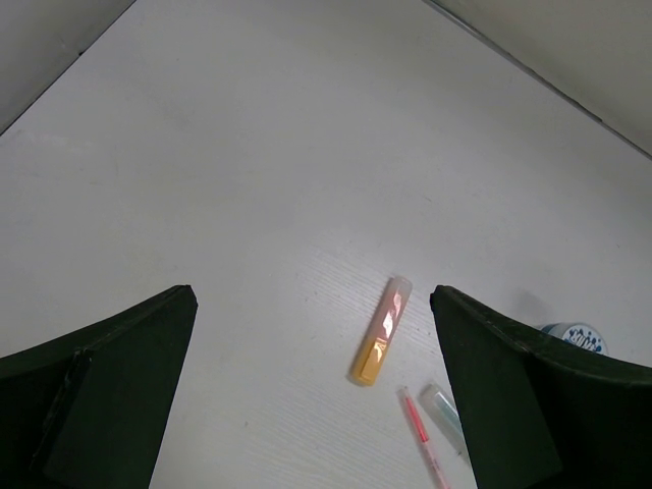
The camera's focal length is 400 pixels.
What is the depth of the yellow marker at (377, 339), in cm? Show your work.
Actual size ~ 11.5 cm
Edges: (360, 382), (403, 278)
Size in the image = sqrt((403 - 360)**2 + (382 - 278)**2) = 113 px
Distance = focal length * actual size / size in the image = 400 * 11.5 / 113 = 40.7 cm
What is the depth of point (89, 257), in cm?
35.6
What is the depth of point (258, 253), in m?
0.399
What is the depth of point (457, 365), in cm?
12.6
